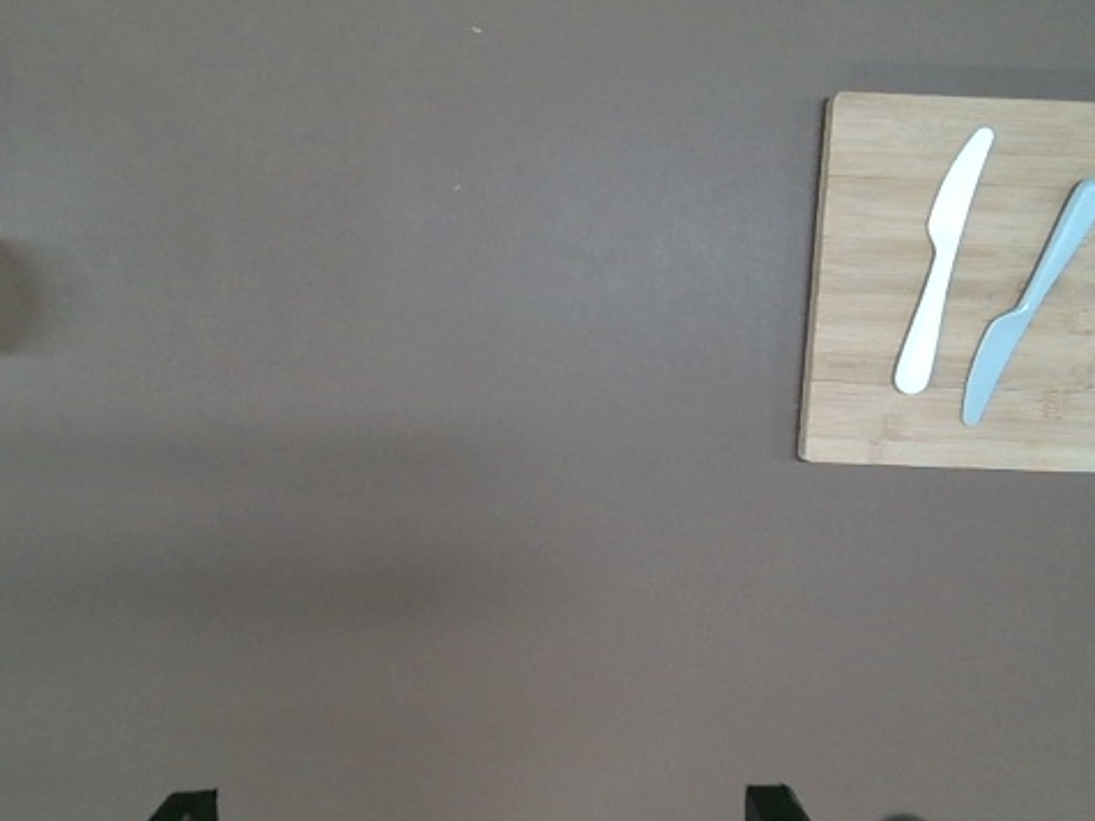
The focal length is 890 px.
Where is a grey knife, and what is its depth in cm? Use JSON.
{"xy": [1091, 196], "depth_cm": 57.6}
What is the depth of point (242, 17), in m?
0.57
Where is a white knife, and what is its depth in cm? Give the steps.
Position in the image: (953, 203)
Edge pixels: (904, 392), (972, 136)
Span in pixels = √((972 - 904)² + (392 - 136)²) = 265 px
True span ≈ 16.9 cm
Distance from the camera = focal length · true span / span in pixels = 890 · 16.9 / 265 = 56.8 cm
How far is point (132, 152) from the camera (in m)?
0.58
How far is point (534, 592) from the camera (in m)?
0.63
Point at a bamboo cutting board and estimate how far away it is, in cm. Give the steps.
Position in the image: (1091, 399)
Edge pixels: (1035, 468), (1051, 103)
Span in pixels = √((1051 - 1035)² + (468 - 103)²) = 365 px
True span ≈ 24.0 cm
Distance from the camera = focal length · true span / span in pixels = 890 · 24.0 / 365 = 58.5 cm
